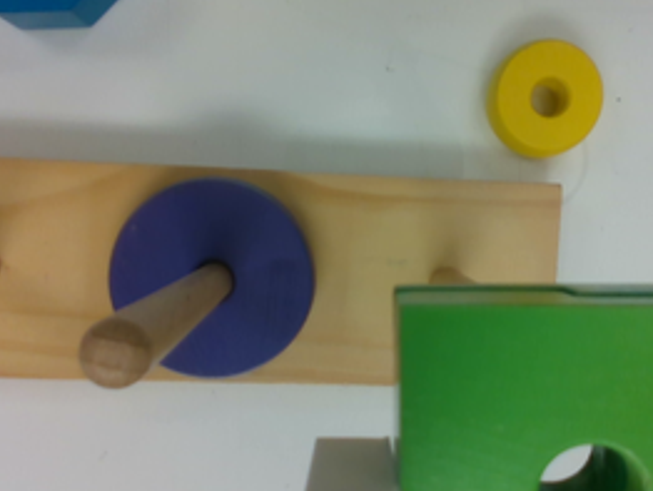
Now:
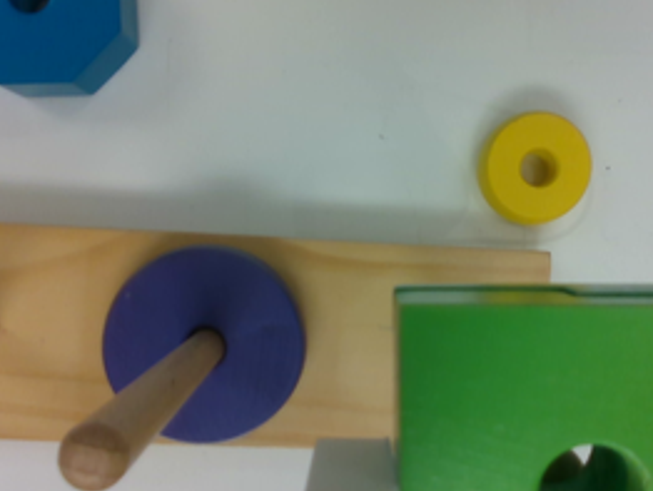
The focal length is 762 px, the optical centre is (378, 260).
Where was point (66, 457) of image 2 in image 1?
[86, 352]
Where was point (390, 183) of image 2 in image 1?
[397, 117]
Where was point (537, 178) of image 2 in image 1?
[547, 108]
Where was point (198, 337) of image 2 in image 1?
[207, 268]
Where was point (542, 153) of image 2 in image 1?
[552, 82]
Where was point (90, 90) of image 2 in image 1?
[89, 22]
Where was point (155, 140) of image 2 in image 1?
[156, 74]
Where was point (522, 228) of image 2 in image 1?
[532, 159]
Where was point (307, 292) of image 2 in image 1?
[315, 227]
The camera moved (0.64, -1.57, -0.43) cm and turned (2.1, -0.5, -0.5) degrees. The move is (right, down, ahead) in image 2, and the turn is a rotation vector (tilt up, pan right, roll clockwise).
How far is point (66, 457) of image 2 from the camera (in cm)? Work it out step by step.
Same point in image 1: (86, 352)
Lens distortion: small
Without the rotation = (86, 352) rotated by (-2.1, 0.5, 0.5) degrees = (91, 378)
Shift in y = 378 − 457 = -79 px
Pixels from centre = 378 − 260 = 118 px
Depth = (focal length × move down − pixels from centre × move ahead) ÷ shift = (762 × (-1.57) − 118 × (-0.43)) ÷ (-79) = (-1196.34 − (-50.74)) ÷ (-79) = -1145.6 ÷ (-79) = 14.5 cm
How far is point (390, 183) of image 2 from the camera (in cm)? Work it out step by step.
Same point in image 1: (397, 117)
Lens distortion: small
Without the rotation = (397, 117) rotated by (-2.1, 0.5, 0.5) degrees = (405, 146)
Shift in y = 146 − 183 = -37 px
Pixels from centre = 146 − 260 = -114 px
Depth = (focal length × move down − pixels from centre × move ahead) ÷ shift = (762 × (-1.57) − (-114) × (-0.43)) ÷ (-37) = (-1196.34 − 49.02) ÷ (-37) = -1245.36 ÷ (-37) = 33.7 cm
